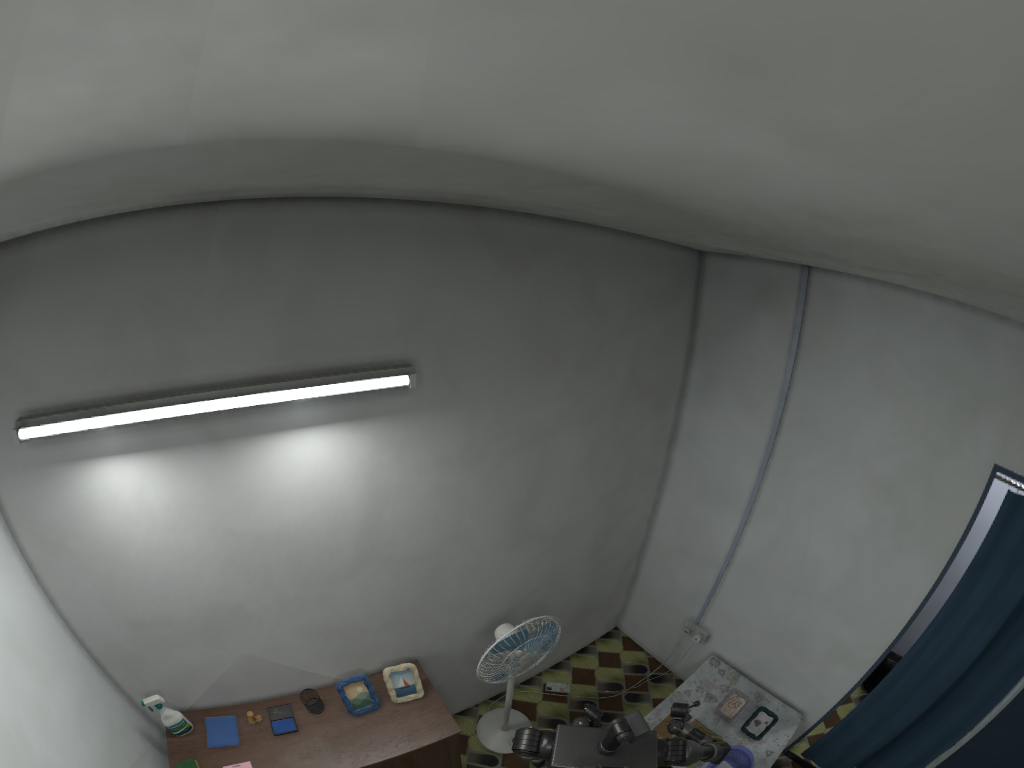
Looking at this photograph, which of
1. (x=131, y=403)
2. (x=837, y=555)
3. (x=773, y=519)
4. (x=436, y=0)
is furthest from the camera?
(x=773, y=519)

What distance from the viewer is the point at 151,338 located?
0.667m

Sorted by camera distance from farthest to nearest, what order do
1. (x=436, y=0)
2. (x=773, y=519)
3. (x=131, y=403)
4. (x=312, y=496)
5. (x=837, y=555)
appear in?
(x=773, y=519), (x=837, y=555), (x=312, y=496), (x=131, y=403), (x=436, y=0)

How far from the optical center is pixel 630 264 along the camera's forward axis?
147.2 centimetres

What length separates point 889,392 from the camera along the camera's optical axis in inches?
41.76

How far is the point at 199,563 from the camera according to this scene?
0.846 meters

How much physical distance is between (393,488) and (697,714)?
6.451 ft

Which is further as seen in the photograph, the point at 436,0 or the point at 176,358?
the point at 176,358

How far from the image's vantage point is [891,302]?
1012 millimetres

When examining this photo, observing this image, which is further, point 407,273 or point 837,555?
point 837,555

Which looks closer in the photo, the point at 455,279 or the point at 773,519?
the point at 455,279

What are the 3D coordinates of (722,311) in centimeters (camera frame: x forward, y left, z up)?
(170.1, -100.9, 34.7)

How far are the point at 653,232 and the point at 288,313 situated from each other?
1.217 m

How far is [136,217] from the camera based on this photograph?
56.3cm

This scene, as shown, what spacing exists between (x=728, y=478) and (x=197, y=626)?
235.5 cm

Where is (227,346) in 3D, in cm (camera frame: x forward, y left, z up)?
(79.2, 69.1, 9.1)

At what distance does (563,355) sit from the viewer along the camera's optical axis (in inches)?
55.35

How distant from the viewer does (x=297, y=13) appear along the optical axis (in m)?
0.135

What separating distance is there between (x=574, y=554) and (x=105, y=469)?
1940mm

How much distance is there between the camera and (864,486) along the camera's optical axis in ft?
3.807

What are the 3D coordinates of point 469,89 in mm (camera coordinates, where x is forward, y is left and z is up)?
(281, 37, 258)

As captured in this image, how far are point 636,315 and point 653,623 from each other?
2048 millimetres

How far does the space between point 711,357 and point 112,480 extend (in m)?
2.375
